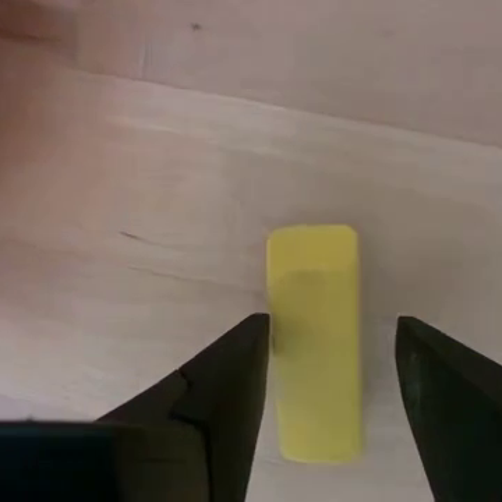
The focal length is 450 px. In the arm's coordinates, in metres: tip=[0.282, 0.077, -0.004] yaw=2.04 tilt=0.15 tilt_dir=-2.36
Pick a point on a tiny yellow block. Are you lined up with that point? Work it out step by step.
Tiny yellow block: at (315, 366)
Where the gripper would land: (330, 334)
Error right in the picture ≈ -0.003 m
Error up in the picture ≈ -0.006 m
Picture right, in the arm's axes = (cos(yaw), sin(yaw)) = (cos(2.04), sin(2.04)) = (-0.452, 0.892)
Picture up, in the arm's axes = (-sin(yaw), cos(yaw)) = (-0.892, -0.452)
Move = error right × picture right + error up × picture up = -0.003 × (-0.452, 0.892) + (-0.006) × (-0.892, -0.452) = (0.007, 0.000) m
Goal = tip + move = (0.282, 0.077) + (0.007, 0.000) = (0.289, 0.077) m
Length of the move = √(0.007² + 0.000²) = 0.007 m
Lined up (within 0.02 m)? 0.007 < 0.02, so yes
